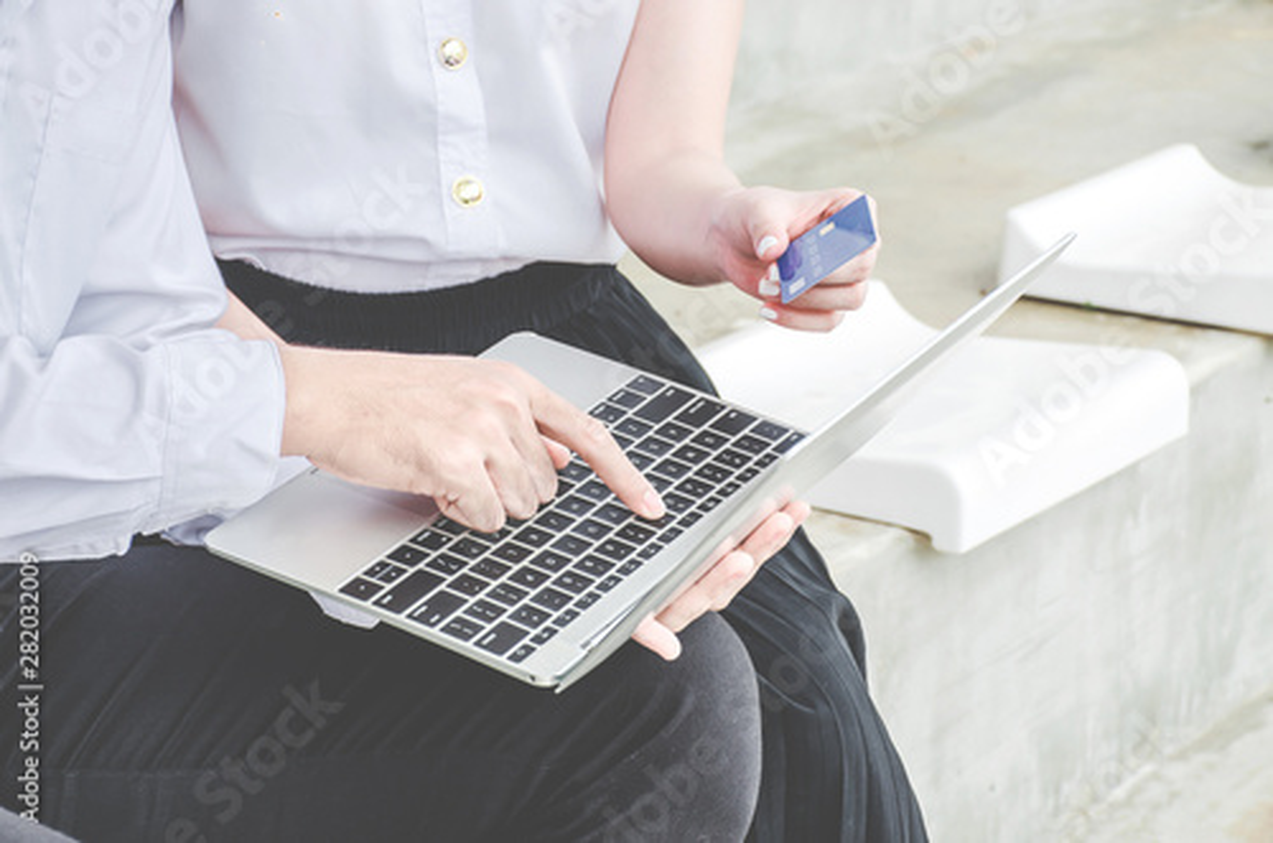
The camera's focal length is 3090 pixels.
Question: Less than 11 feet from the camera: is that where the silver laptop at pixel (584, 525) is?
Answer: Yes

Question: i need the depth for the shirt cuff at pixel (220, 426)
A rough figure will do.
Answer: 5 feet

Question: Checking: how far is the laptop keyboard at pixel (576, 528) from my camera right now? A rough figure will do.
Answer: 5 feet

Question: How far off is pixel (441, 70) from whoever took this picture? A rough figure will do.
Answer: 6 feet

Question: What depth does the camera see the blue credit card at pixel (826, 248) at? A rough figure will do.
Answer: 6 feet

Question: depth of pixel (59, 263)
A rough figure will do.
Answer: 5 feet

